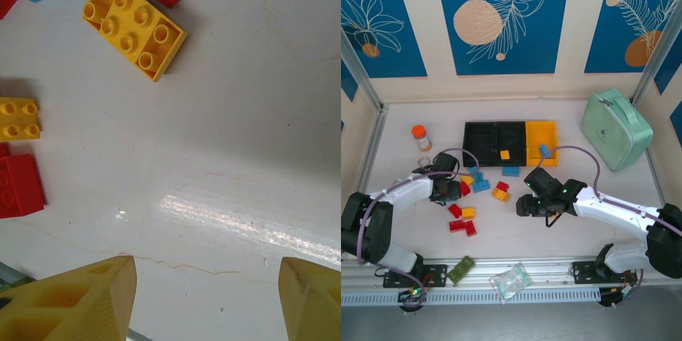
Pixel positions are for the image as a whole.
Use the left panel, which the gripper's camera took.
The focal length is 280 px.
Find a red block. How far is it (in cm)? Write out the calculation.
Position in the image: (13, 184)
Edge pixels: (7, 156), (23, 215)
Size in the image = sqrt((23 - 7)^2 + (215 - 156)^2) = 61 px
Physical size: about 4.7 cm
Depth = focal length * physical size / size in the image = 280 * 4.7 / 61 = 21.6 cm
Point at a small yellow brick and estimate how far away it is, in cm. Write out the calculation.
Position in the image: (8, 118)
Edge pixels: (9, 97), (9, 141)
Size in the image = 141 - 97 = 44 px
Physical size: about 3.2 cm
Depth = focal length * physical size / size in the image = 280 * 3.2 / 44 = 20.4 cm
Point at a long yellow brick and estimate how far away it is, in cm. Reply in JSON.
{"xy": [134, 35], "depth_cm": 15.5}
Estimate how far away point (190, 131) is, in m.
0.173
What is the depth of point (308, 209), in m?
0.153
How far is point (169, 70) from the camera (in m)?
0.171
